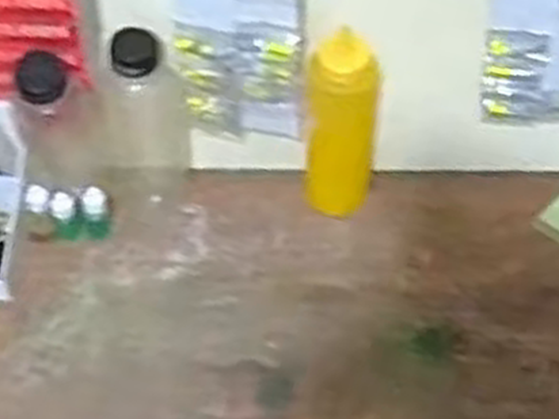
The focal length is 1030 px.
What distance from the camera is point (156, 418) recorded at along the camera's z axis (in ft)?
2.722

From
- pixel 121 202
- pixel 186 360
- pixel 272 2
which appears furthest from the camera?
pixel 121 202

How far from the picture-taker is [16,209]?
0.902 metres

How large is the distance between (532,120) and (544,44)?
113 mm

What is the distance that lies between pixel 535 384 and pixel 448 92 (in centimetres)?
26.1

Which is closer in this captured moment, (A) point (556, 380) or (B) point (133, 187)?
(A) point (556, 380)

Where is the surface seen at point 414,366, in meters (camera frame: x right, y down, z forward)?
(0.112, 0.129, 0.857)

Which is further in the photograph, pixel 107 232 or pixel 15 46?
pixel 107 232

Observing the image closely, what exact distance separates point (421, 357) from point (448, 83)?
0.239 m

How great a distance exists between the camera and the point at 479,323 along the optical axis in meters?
0.876

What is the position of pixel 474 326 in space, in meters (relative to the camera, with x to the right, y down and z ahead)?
(0.165, 0.099, 0.875)

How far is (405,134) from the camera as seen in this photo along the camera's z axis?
0.941 m

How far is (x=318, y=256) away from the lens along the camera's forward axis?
0.912 m

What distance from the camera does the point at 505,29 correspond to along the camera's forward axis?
0.834 meters

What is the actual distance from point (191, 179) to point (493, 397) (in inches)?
13.33

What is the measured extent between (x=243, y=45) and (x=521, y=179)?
0.323 metres

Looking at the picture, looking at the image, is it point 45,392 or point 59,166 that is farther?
point 59,166

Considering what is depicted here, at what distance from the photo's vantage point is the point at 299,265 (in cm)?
90.9

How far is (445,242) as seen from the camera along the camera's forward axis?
3.034ft

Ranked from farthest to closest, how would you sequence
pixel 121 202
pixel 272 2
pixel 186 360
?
pixel 121 202 → pixel 186 360 → pixel 272 2

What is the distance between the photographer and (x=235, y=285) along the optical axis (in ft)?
2.944

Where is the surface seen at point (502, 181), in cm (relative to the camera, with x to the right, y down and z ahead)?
(21.3, -2.7, 97.3)

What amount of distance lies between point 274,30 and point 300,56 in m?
0.047
